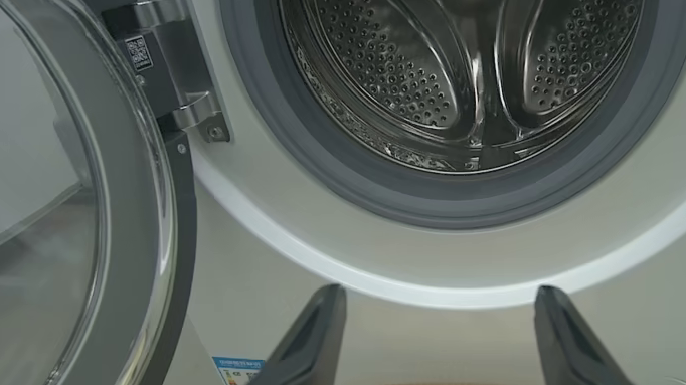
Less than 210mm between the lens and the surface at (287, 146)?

No

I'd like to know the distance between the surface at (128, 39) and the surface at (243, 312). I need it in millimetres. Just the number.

279

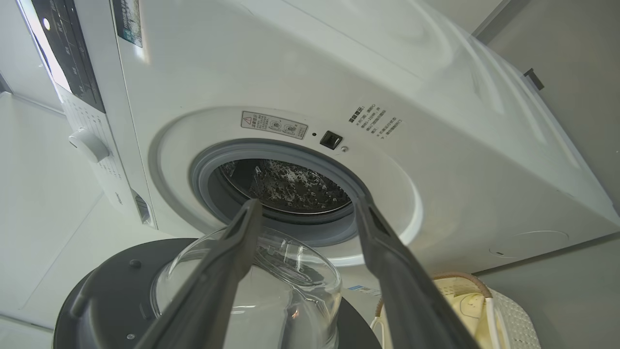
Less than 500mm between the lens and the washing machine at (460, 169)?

Yes

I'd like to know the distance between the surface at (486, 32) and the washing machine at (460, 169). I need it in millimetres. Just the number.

751

